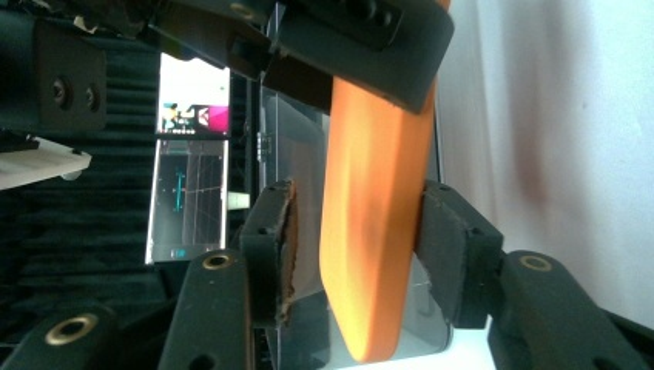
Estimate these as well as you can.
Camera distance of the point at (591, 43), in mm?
~115 mm.
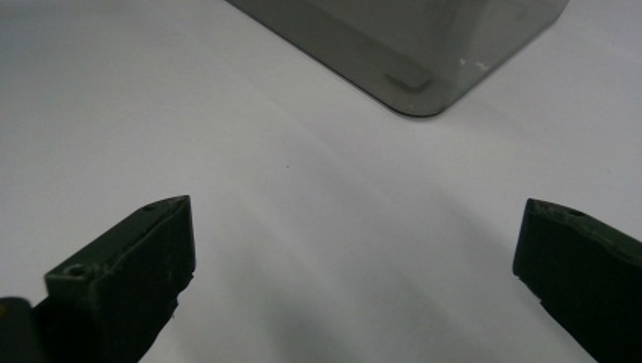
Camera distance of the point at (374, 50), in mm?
~203 mm.
